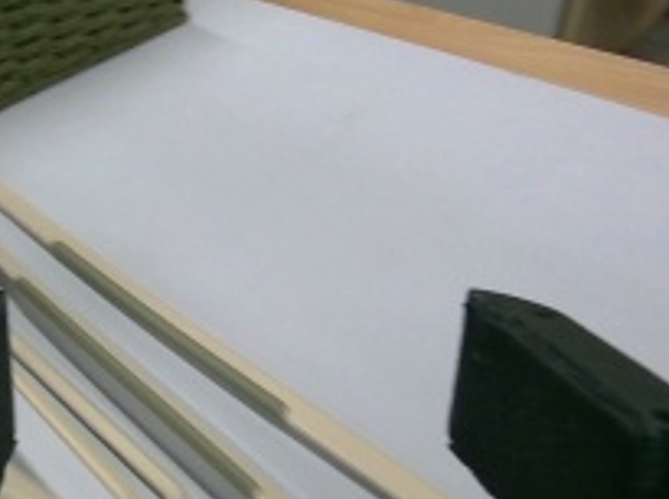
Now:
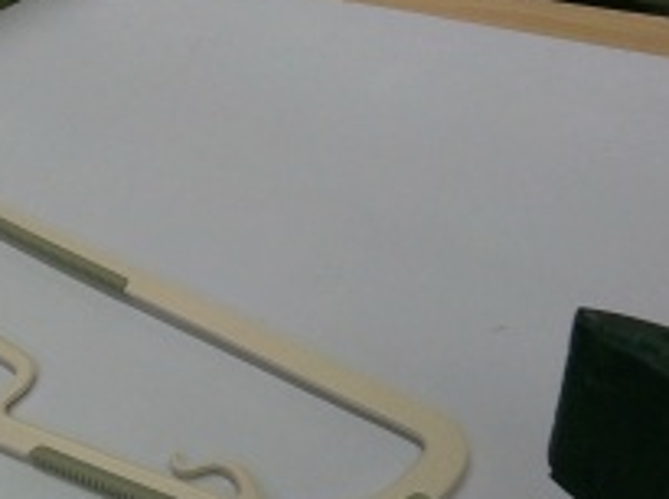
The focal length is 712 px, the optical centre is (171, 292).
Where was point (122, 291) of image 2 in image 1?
[277, 416]
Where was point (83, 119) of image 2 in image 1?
[228, 190]
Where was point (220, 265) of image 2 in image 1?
[385, 398]
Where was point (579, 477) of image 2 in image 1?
on the gripper
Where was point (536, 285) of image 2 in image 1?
out of view
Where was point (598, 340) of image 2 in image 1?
on the gripper
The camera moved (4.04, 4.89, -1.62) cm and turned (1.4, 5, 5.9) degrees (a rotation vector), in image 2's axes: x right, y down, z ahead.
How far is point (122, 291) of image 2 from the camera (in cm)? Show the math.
Match in image 1: (277, 416)
Lens distortion: small
With the camera's turn undone = (277, 416) rotated by (-1.4, -5, -5.9) degrees = (228, 424)
Parallax in y = 424 - 291 = 133 px
Pixels from centre = 424 - 292 = 132 px
Depth = (focal length * move down - pixels from centre * move ahead) / parallax = (712 * 4.89 - 132 * (-1.62)) / 133 = (3481.68 - (-213.84)) / 133 = 3695.52 / 133 = 27.8 cm
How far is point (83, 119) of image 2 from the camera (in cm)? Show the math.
Match in image 1: (228, 190)
Lens distortion: small
With the camera's turn undone = (228, 190) rotated by (-1.4, -5, -5.9) degrees = (156, 206)
Parallax in y = 206 - 119 = 87 px
Pixels from centre = 206 - 292 = -86 px
Depth = (focal length * move down - pixels from centre * move ahead) / parallax = (712 * 4.89 - (-86) * (-1.62)) / 87 = (3481.68 - 139.32) / 87 = 3342.36 / 87 = 38.4 cm
